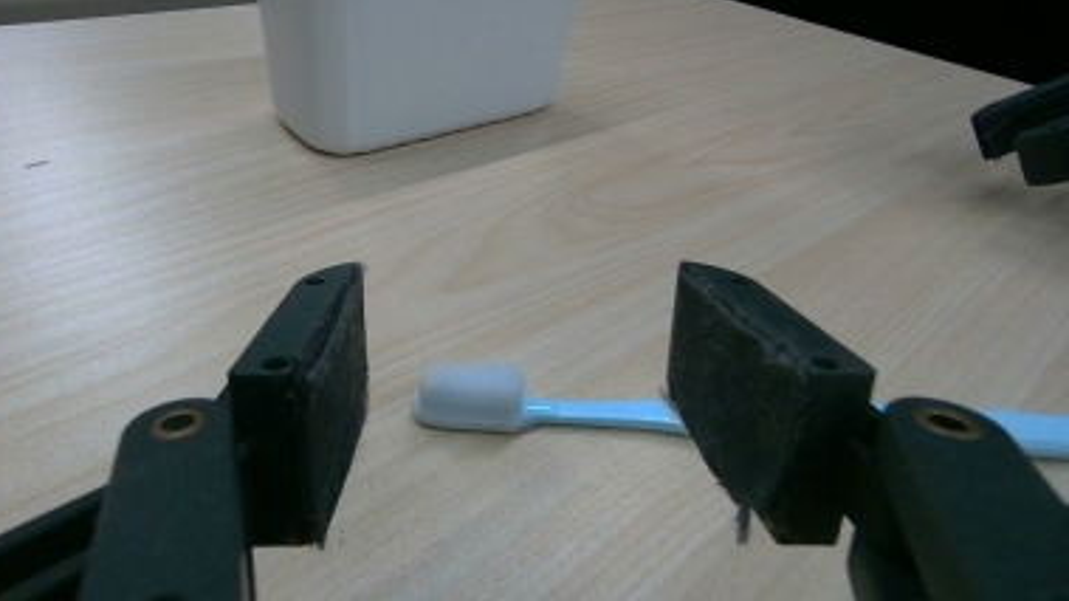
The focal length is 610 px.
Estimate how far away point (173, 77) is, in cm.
32.3
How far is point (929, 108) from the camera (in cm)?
40.5
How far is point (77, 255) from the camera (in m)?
0.196
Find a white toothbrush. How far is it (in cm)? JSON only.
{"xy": [472, 396], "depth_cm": 15.1}
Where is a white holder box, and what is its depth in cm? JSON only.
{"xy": [416, 12], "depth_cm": 24.5}
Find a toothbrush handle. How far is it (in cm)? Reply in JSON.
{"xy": [644, 413], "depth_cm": 16.0}
